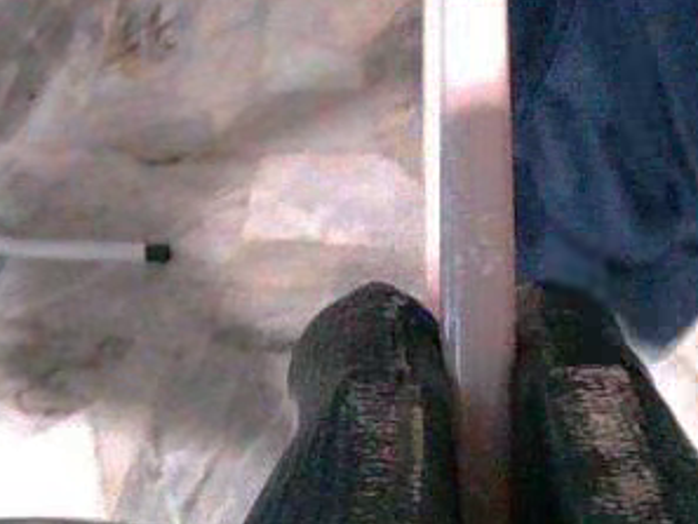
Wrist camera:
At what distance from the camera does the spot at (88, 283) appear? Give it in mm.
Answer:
Approx. 1155 mm
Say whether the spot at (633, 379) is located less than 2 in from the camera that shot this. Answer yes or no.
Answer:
No
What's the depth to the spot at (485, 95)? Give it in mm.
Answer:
Approx. 84 mm
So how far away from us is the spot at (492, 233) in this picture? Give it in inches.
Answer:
Approx. 3.2 in
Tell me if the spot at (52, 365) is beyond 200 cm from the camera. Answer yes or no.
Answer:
No
